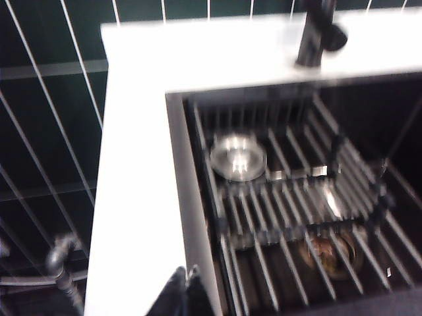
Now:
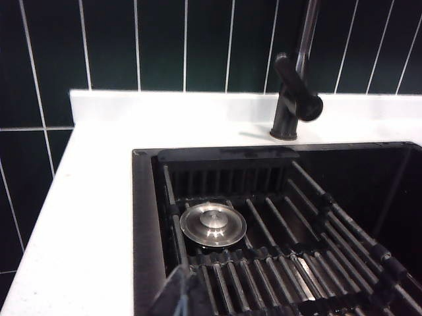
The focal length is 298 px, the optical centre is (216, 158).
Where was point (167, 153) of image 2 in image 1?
[197, 97]
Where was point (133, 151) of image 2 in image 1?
[166, 95]
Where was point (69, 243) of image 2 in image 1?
[128, 185]
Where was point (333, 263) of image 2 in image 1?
[339, 192]
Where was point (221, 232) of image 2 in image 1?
[244, 168]
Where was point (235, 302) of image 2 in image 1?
[255, 223]
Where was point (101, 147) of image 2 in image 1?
[135, 88]
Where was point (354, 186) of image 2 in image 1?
[373, 116]
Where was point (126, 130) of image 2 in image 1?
[155, 67]
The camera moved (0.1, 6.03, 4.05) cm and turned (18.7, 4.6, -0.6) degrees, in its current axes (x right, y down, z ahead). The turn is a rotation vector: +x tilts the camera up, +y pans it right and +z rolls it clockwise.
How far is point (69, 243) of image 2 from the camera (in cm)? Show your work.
Same point in image 1: (128, 185)
Lens distortion: small
Corrected for the turn = (128, 185) rotated by (-18.7, -4.6, 0.6) degrees = (91, 291)
Parallax in y = 291 - 243 = 48 px
Pixels from centre = 291 - 158 = 133 px
Depth = (focal length × move down - pixels from centre × move ahead) / parallax = (298 × 6.03 - 133 × 4.05) / 48 = (1796.94 - 538.65) / 48 = 1258.29 / 48 = 26.2 cm
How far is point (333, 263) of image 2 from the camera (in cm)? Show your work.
Same point in image 1: (339, 192)
Lens distortion: small
Corrected for the turn = (339, 192) rotated by (-18.7, -4.6, 0.6) degrees = (321, 297)
Parallax in y = 297 - 263 = 34 px
Pixels from centre = 297 - 158 = 139 px
Depth = (focal length × move down - pixels from centre × move ahead) / parallax = (298 × 6.03 - 139 × 4.05) / 34 = (1796.94 - 562.95) / 34 = 1233.99 / 34 = 36.3 cm
